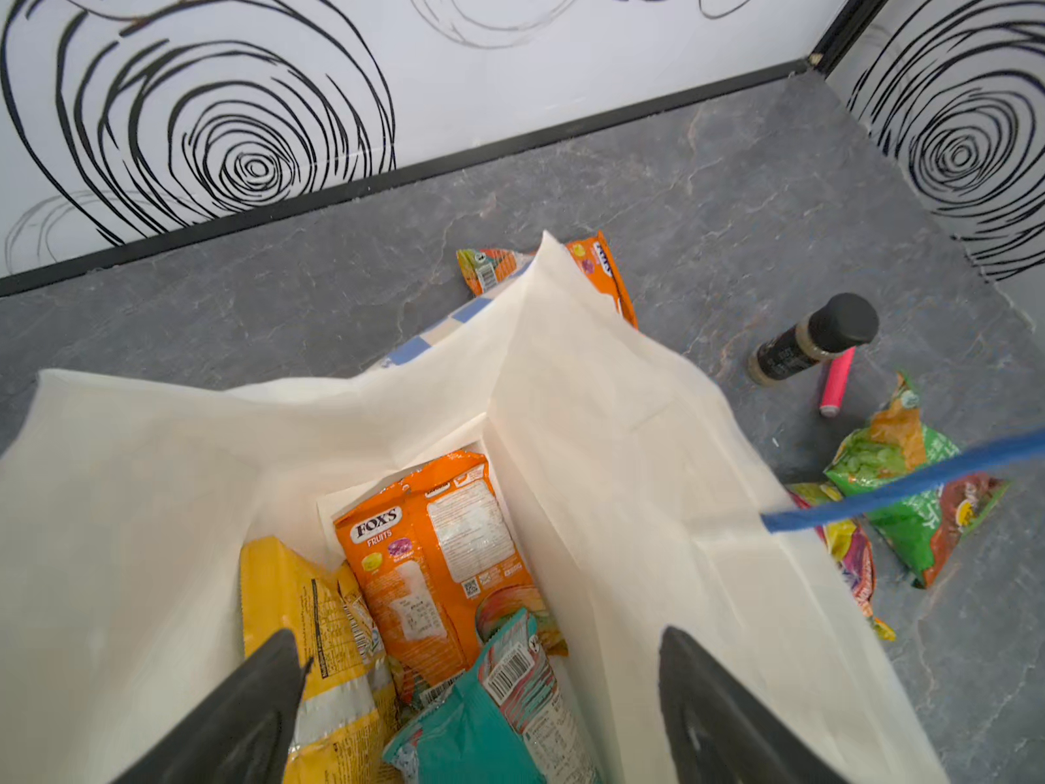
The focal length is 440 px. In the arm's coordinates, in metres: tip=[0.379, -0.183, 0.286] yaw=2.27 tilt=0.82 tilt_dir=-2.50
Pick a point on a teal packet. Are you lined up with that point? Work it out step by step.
Teal packet: pixel (497, 730)
Going straight down, the gripper lands at: (456, 593)
Offset right in the image ~ 0.026 m
Offset up in the image ~ -0.073 m
Image right, in the arm's axes = (cos(yaw), sin(yaw)) = (cos(2.27), sin(2.27)) = (-0.644, 0.765)
Image up, in the arm's axes = (-sin(yaw), cos(yaw)) = (-0.765, -0.644)
Move = offset right * image right + offset up * image up = 0.026 * (-0.644, 0.765) + (-0.073) * (-0.765, -0.644) = (0.039, 0.067) m
Goal = tip + move = (0.379, -0.183) + (0.039, 0.067) = (0.418, -0.116) m
Distance to move = sqrt(0.039**2 + 0.067**2) = 0.078 m
Lined up (within 0.02 m)? 0.078 >= 0.02, so no
